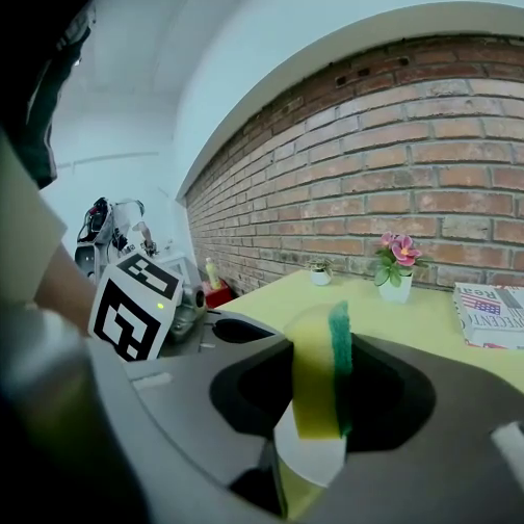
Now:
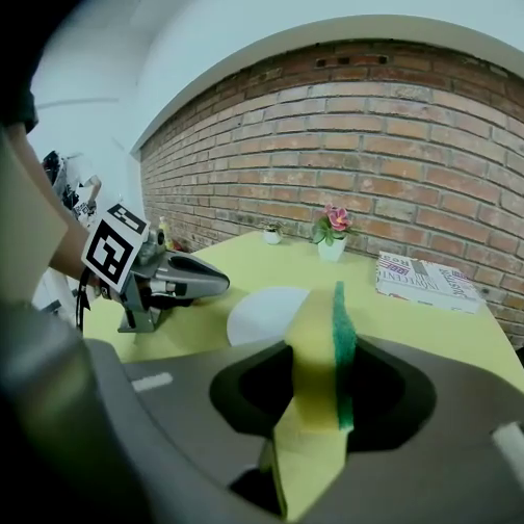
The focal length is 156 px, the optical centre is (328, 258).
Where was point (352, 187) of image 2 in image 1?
[410, 208]
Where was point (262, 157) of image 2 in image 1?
[300, 191]
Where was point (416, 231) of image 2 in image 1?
[495, 250]
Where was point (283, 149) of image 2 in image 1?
[321, 178]
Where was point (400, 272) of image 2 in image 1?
[493, 312]
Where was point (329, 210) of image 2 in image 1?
[389, 241]
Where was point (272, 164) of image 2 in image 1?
[312, 197]
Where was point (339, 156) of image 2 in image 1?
[387, 174]
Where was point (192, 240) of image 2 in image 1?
[239, 280]
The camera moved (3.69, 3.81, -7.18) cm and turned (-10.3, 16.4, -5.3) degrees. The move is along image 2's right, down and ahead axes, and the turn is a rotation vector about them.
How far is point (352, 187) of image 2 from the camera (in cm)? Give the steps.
Match in image 1: (410, 208)
Lens distortion: too large to triangulate
Depth ≈ 43.2 cm
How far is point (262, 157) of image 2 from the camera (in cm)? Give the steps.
Match in image 1: (300, 191)
Lens distortion: too large to triangulate
Depth ≈ 48.6 cm
